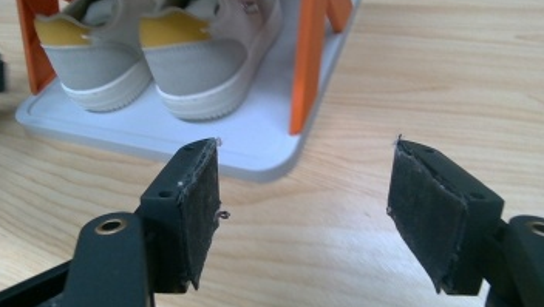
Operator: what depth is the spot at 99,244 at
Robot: 6.1 centimetres from the camera.
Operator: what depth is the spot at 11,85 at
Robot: 32.2 centimetres from the camera.
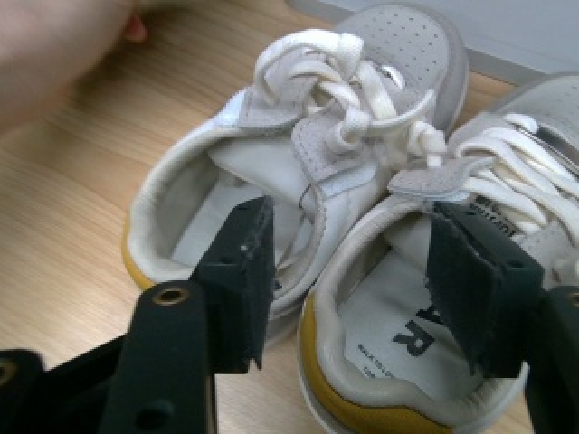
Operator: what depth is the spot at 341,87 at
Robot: 10.6 centimetres from the camera.
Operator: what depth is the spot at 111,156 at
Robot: 19.2 centimetres from the camera.
